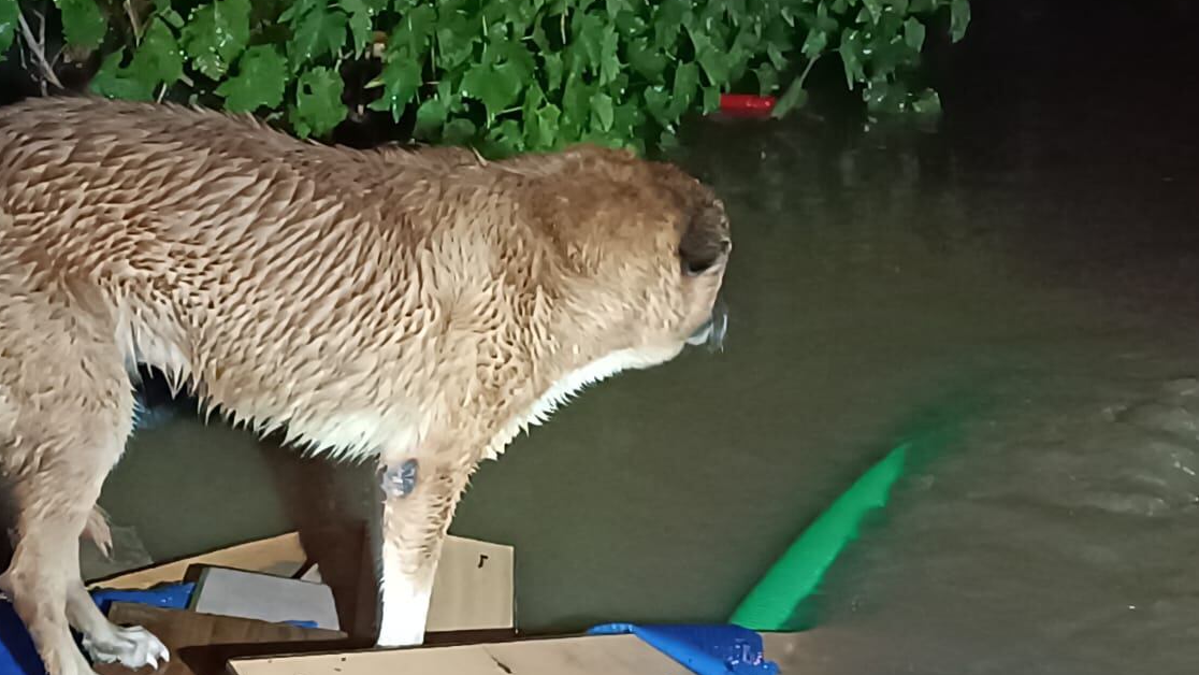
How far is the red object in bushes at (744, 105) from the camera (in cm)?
631.6
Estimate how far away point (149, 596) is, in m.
3.445
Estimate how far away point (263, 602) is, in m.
3.406
